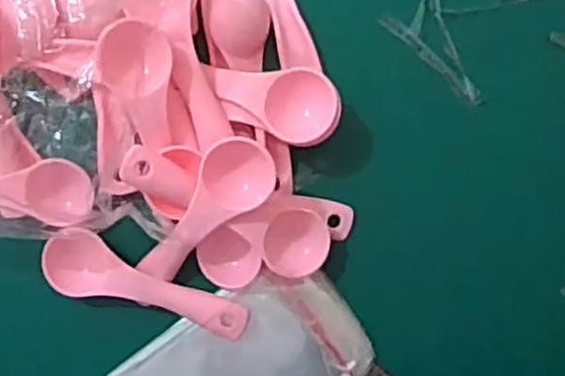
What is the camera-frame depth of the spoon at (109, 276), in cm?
38.0
